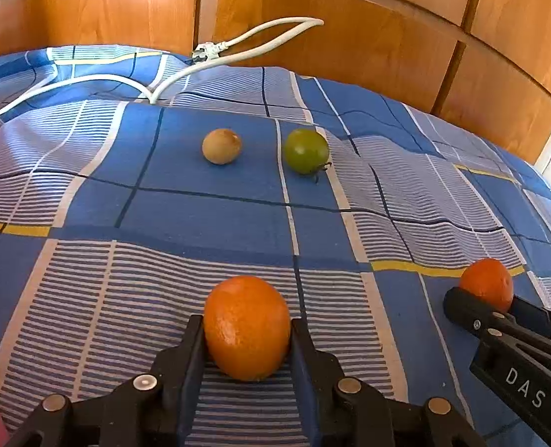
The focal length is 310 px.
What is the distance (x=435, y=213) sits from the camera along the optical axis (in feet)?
0.735

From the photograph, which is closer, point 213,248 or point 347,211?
point 213,248

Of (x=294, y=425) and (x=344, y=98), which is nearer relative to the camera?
(x=294, y=425)

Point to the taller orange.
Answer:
[246,333]

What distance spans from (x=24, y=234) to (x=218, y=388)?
0.437 ft

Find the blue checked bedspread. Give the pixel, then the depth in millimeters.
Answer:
(198, 218), 165 millimeters

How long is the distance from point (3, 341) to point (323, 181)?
8.63 inches

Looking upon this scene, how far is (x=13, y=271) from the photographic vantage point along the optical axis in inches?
4.27

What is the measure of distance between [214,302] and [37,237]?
0.111m

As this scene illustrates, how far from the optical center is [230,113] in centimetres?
25.2

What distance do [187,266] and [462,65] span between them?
52.2 centimetres

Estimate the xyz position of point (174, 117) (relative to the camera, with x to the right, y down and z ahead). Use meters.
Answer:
(-0.080, -0.088, 0.228)

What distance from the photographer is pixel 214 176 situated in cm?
19.7

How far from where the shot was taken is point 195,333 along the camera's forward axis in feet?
0.326

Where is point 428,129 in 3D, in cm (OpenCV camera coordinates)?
(21.1, -13.1, 36.6)

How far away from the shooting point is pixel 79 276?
0.119 m

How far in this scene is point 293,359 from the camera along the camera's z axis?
98mm

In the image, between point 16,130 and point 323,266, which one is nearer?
point 323,266

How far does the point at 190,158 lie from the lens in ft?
0.675
